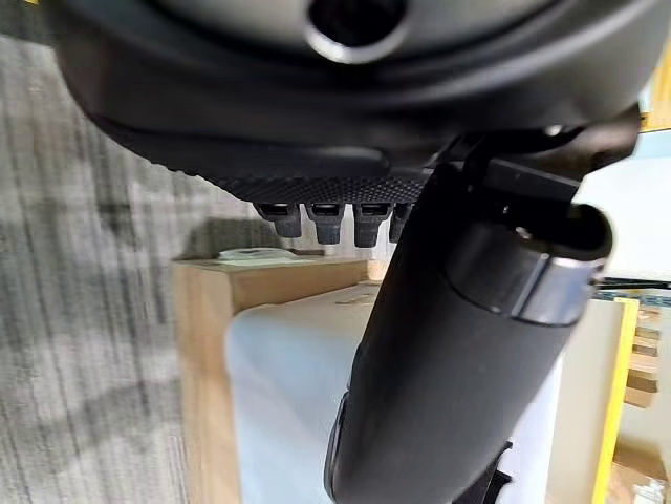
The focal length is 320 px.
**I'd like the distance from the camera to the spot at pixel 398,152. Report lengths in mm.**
That's 58 millimeters.

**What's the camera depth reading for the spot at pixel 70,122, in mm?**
Roughly 364 millimeters from the viewpoint.

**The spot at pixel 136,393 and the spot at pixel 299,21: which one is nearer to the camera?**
The spot at pixel 299,21 is closest.

